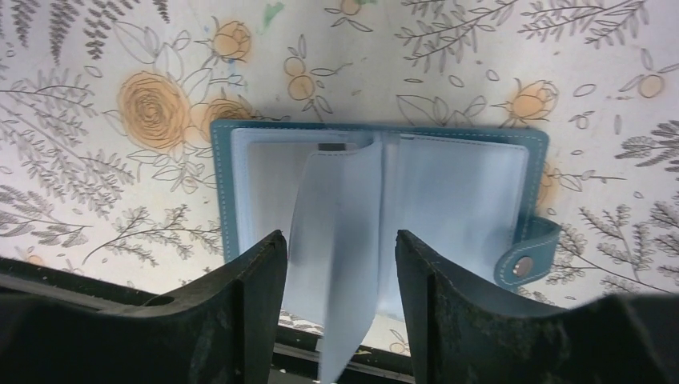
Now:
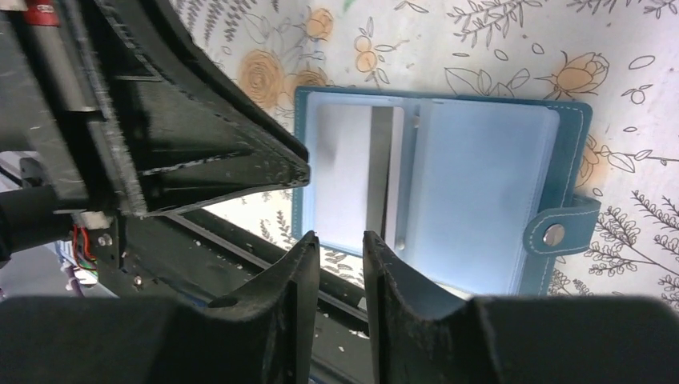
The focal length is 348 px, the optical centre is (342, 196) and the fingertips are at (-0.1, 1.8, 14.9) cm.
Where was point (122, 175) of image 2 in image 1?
out of view
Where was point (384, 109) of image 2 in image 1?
[334, 144]
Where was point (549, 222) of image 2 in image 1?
[519, 256]
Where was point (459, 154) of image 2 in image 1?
[428, 192]
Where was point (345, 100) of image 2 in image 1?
[284, 137]
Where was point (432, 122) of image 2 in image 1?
[402, 161]
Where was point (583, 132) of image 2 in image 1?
[541, 159]
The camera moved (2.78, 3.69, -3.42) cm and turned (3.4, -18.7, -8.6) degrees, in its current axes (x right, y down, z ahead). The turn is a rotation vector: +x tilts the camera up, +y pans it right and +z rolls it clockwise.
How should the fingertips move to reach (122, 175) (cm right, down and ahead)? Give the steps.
Same point in image 1: out of view, so can't triangulate
Estimated depth ≈ 14.4 cm
Right of the camera = (x - centre x) × depth / focal length = (122 - 342) × 14.4 / 348 = -9.1 cm
Down from the camera = (y - centre y) × depth / focal length = (175 - 196) × 14.4 / 348 = -0.9 cm
From the fingertips = (right, down, depth) - fingertips = (-9.1, -0.9, 14.4) - (-0.1, 1.8, 14.9) = (-9.0, -2.7, -0.5) cm
Is that point where the fingertips would close? no
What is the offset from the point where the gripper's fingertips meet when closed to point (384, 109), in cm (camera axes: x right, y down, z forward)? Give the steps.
Same point in image 1: (334, 144)
Lens distortion: small
With the camera's turn undone = (334, 144) rotated by (-3.4, 18.7, 8.6) degrees = (457, 171)
Parallax in x = 457 - 384 = 73 px
Pixels from centre = 457 - 342 = 115 px
Depth = (focal length × move right - pixels from centre × move ahead) / parallax = (348 × 2.78 - 115 × (-3.42)) / 73 = (967.44 - (-393.3)) / 73 = 1360.74 / 73 = 18.6 cm
Right of the camera = (x - centre x) × depth / focal length = (384 - 342) × 18.6 / 348 = 2.2 cm
Down from the camera = (y - centre y) × depth / focal length = (109 - 196) × 18.6 / 348 = -4.7 cm
From the fingertips = (right, down, depth) - fingertips = (2.2, -4.7, 18.6) - (-0.1, 1.8, 14.9) = (2.3, -6.5, 3.7) cm
Is that point where the fingertips would close? no
